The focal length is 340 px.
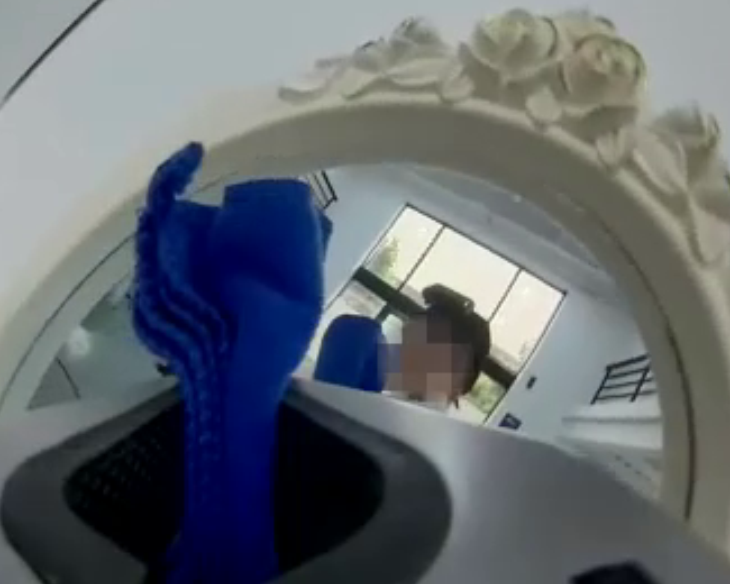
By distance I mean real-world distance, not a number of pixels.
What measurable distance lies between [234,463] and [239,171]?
0.664ft

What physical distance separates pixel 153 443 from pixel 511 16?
0.803ft

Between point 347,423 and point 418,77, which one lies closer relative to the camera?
point 347,423

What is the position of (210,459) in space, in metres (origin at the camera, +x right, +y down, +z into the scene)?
(-0.036, 0.044, 0.080)

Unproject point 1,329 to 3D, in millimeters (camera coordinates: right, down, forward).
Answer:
(-297, 56, 186)

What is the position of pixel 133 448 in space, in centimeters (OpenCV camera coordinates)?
(-4.7, 3.8, 6.4)

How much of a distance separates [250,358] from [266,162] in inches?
7.10

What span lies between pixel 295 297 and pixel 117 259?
23.5cm

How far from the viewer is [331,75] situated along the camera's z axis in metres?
0.192

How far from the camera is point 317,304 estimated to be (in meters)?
0.099

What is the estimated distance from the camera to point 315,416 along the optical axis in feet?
0.272

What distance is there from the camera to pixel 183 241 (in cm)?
8.5

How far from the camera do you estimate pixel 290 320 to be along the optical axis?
0.092 meters

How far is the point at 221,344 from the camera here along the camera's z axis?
8.2 cm

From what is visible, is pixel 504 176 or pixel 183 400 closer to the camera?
pixel 183 400

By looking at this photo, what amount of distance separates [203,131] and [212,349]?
19.7 cm

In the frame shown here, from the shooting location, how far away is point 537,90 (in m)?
0.161

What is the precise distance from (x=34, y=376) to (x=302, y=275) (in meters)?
0.327

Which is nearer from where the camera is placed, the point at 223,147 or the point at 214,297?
the point at 214,297

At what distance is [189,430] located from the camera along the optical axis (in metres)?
0.080

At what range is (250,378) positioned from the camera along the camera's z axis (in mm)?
84
